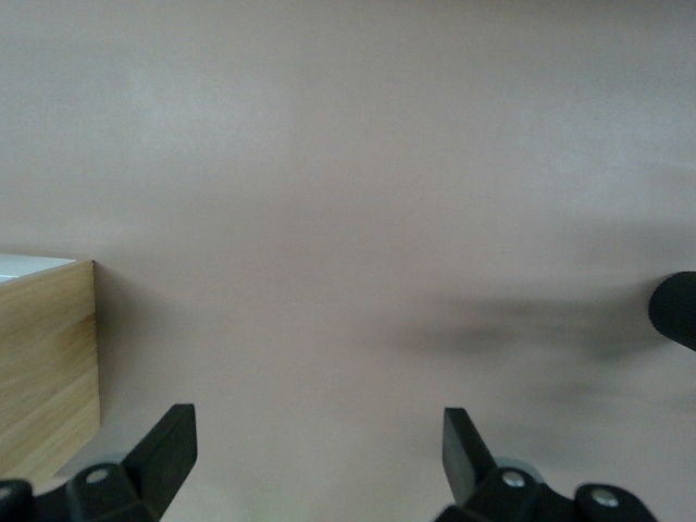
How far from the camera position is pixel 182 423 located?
14.4 centimetres

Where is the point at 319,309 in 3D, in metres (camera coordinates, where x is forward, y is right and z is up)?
(0.546, -0.041, -0.060)

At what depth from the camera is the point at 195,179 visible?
20.31 inches

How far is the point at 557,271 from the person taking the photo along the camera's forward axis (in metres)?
0.531

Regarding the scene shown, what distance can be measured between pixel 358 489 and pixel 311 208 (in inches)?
15.98

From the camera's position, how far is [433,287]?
1.764 feet

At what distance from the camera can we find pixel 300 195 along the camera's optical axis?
51.7cm

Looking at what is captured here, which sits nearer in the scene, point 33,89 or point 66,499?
point 66,499

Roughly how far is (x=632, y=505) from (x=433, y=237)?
1.448ft

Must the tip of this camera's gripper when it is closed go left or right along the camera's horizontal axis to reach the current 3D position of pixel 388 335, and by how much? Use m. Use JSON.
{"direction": "right", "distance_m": 0.061}

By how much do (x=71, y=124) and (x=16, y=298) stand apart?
8.67 inches

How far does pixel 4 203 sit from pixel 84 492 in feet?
1.895

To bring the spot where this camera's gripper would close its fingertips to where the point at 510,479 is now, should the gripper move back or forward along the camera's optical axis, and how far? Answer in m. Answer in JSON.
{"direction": "back", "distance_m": 0.059}

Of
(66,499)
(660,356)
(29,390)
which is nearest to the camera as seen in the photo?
(66,499)

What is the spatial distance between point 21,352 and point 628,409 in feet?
2.425

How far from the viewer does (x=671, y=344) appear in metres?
0.548

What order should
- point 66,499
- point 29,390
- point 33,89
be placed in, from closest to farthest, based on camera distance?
point 66,499, point 29,390, point 33,89

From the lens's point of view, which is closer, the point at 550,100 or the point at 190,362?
the point at 550,100

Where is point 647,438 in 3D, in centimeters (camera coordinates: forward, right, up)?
(57.5, 41.0, -24.3)

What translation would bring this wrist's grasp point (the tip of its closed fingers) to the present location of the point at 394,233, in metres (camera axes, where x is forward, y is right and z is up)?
(0.361, 0.065, 0.096)

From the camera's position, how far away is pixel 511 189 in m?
0.511

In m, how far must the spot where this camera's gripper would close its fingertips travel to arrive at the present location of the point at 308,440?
0.465

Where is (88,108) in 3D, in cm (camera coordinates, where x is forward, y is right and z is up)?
(50.1, -31.5, 18.6)

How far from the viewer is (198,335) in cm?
55.7

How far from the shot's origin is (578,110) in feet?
1.612

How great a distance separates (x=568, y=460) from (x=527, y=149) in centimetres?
43.1

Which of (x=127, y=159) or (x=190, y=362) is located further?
(x=190, y=362)
